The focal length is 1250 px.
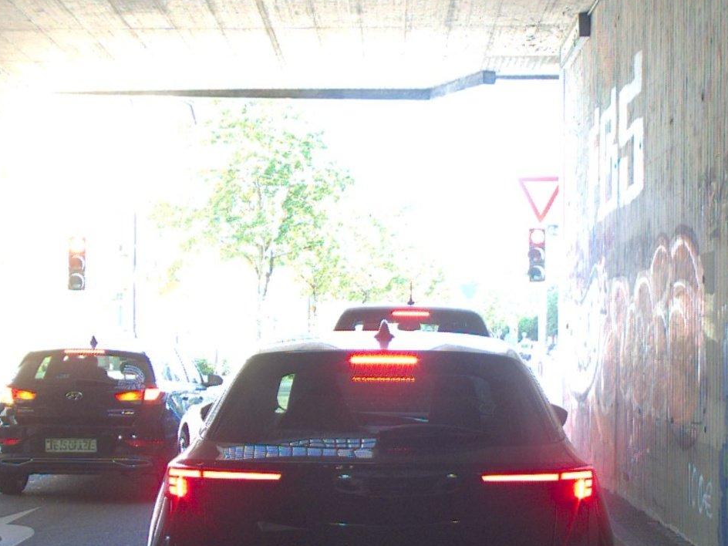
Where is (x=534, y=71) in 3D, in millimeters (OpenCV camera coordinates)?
(2270, -2563, 16624)

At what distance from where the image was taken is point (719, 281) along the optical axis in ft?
27.0

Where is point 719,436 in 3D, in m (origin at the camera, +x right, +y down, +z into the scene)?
(2.39, 1.05, 8.19)

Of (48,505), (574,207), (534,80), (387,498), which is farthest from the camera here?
(534,80)

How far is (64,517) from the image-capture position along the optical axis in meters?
10.7

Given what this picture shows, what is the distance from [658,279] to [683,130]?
1.33 meters

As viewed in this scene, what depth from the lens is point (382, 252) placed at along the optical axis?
77.6 m

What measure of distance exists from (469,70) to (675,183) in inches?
285

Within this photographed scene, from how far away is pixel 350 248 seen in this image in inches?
2417

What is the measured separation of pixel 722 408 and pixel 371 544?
4.60 m

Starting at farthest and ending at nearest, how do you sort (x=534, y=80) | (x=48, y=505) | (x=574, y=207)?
(x=534, y=80) → (x=574, y=207) → (x=48, y=505)

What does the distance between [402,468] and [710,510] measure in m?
4.80

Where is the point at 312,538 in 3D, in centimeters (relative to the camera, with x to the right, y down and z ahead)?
(-18, 89, 437)

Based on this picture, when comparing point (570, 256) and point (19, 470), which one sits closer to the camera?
point (19, 470)

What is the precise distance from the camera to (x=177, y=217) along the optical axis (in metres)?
64.8

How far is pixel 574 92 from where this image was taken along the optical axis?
15.1 m

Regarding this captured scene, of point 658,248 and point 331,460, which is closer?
point 331,460

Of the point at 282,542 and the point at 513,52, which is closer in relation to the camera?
the point at 282,542

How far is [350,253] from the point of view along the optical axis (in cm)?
6215

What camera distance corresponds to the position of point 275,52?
15408 millimetres

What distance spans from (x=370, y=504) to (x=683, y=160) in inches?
230

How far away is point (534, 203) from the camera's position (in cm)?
1963

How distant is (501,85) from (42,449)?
8314mm
